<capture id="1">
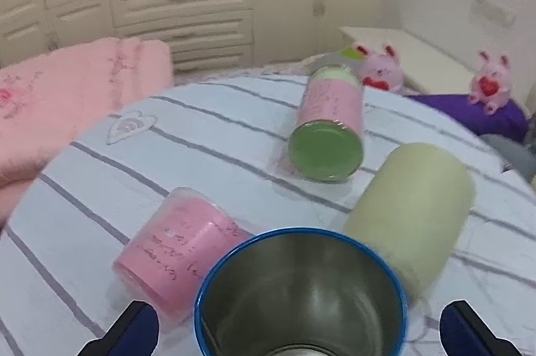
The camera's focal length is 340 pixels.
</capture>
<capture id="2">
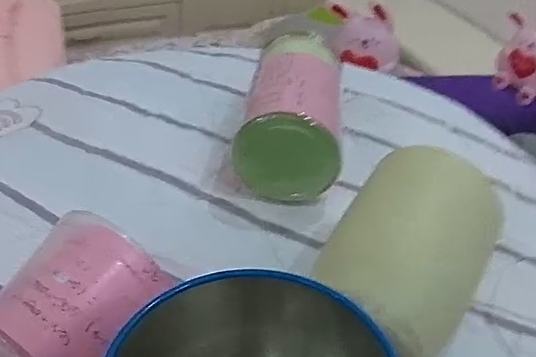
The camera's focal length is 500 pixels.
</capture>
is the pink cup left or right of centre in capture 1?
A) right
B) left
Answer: B) left
